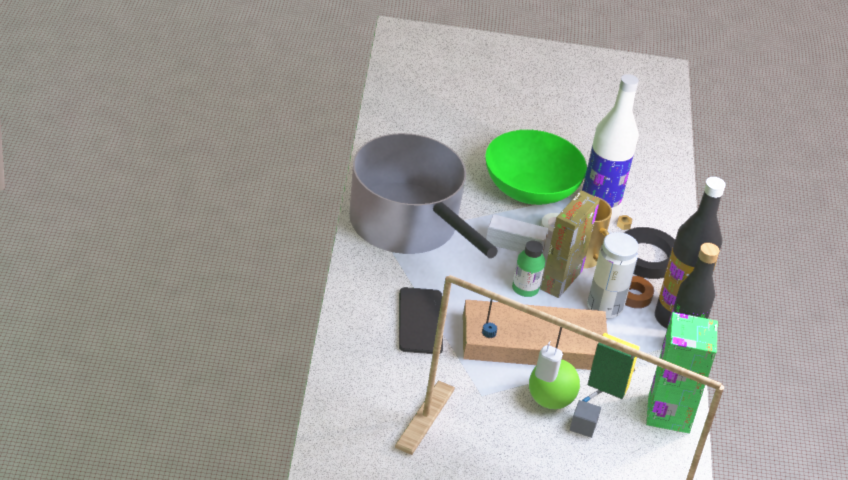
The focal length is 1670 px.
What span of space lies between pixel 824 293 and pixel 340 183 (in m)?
1.252

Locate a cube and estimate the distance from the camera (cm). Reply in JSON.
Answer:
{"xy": [585, 418], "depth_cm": 263.4}

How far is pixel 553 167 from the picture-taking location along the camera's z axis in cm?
314.2

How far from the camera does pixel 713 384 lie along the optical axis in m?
2.336

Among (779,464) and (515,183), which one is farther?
(779,464)

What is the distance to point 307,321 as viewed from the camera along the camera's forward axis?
389.4 centimetres

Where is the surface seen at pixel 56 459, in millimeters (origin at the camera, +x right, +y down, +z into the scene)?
(-770, 460, 3500)

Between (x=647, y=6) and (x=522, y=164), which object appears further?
(x=647, y=6)

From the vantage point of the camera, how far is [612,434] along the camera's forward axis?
2666 millimetres

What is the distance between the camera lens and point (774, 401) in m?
3.871

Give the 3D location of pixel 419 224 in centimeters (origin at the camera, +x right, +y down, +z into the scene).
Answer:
(-0.8, -2.7, 288.9)

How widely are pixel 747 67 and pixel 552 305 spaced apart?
7.325 ft

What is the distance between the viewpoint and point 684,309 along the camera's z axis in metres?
2.734

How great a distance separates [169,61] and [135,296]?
93.9 cm

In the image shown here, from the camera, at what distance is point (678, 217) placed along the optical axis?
3.096 meters

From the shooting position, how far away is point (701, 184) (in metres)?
4.453

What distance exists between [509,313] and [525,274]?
0.092m

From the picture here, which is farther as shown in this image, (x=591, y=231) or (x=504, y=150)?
(x=504, y=150)
